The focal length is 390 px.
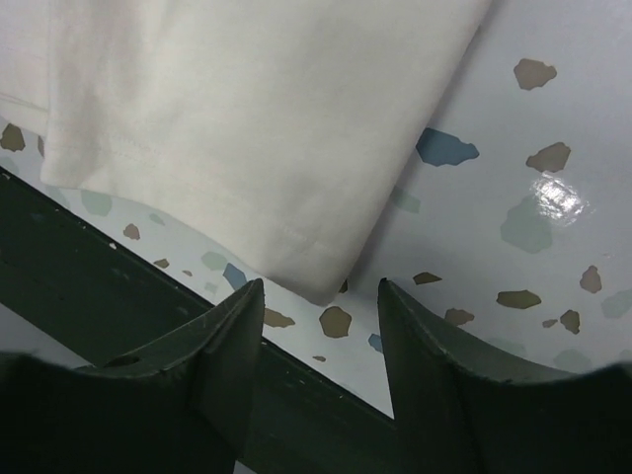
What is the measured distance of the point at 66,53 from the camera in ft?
0.479

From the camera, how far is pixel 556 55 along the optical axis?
0.323ft

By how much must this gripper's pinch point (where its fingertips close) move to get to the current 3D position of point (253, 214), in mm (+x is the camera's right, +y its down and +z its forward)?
(-27, -29, 5)

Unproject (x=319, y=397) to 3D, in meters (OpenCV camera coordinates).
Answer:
(-0.002, 0.079, 0.198)

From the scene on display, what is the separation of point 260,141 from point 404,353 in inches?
3.44

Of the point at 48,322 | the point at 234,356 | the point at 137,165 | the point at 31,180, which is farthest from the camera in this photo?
the point at 48,322

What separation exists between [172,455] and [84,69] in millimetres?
148

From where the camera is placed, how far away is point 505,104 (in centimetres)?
10.8

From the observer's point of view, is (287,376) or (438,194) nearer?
(438,194)

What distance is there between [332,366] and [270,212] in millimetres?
83

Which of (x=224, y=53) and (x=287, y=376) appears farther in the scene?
(x=287, y=376)

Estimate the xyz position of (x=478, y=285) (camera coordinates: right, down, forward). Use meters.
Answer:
(0.055, 0.015, 0.139)

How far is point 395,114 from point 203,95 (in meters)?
0.069

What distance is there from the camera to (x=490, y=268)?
0.134m

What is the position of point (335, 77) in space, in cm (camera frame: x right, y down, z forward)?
(0.3, -5.1, 12.0)

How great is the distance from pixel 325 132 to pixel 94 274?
0.158 m

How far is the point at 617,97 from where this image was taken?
0.098 m

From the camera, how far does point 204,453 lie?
0.077 m

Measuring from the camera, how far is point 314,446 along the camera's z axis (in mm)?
217

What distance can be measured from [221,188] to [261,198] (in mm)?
18

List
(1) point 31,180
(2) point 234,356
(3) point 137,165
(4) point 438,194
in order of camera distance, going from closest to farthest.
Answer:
(2) point 234,356 < (4) point 438,194 < (3) point 137,165 < (1) point 31,180

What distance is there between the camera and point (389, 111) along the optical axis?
11.9 cm

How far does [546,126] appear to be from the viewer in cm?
10.7

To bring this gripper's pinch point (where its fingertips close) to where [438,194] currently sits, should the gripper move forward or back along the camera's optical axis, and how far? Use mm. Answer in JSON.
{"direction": "back", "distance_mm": 22}

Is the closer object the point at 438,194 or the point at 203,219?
the point at 438,194

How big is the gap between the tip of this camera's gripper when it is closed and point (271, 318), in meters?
0.046

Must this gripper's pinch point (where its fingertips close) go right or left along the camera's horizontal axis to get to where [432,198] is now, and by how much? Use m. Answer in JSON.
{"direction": "right", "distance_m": 0.037}
